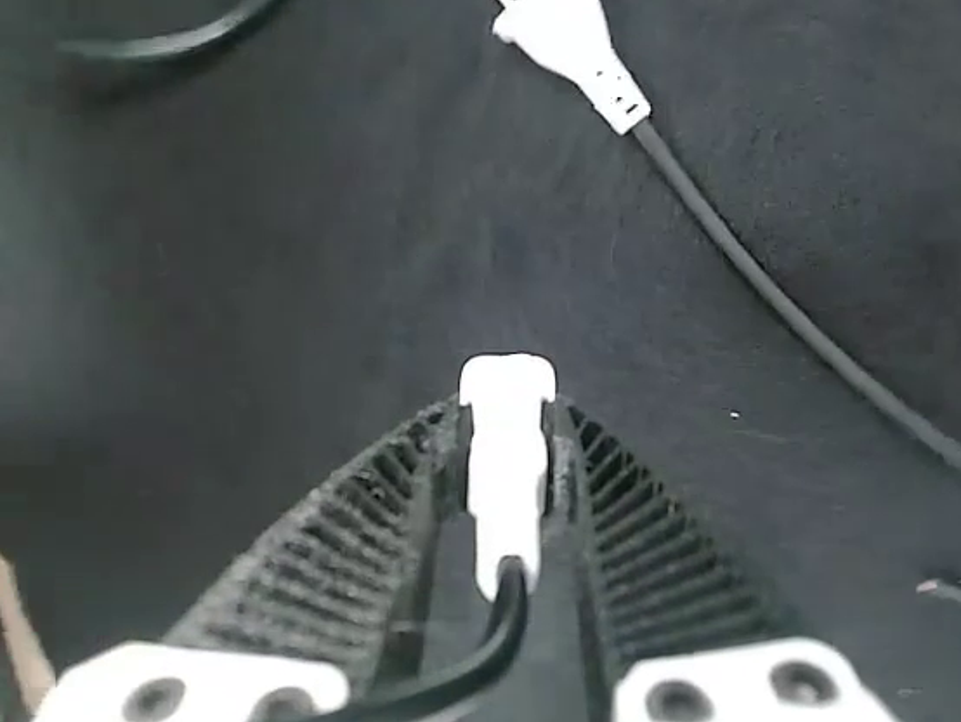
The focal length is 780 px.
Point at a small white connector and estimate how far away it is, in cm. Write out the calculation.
Position in the image: (507, 509)
Endpoints: (467, 477), (547, 477)
Size in pixels = 547 - 467 = 80 px
Actual size ~ 1.2 cm
Distance from the camera = focal length * actual size / size in pixels = 780 * 1.2 / 80 = 11.7 cm
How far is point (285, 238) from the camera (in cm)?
20.9
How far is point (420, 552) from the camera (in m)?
0.098
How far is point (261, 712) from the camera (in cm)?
7.5
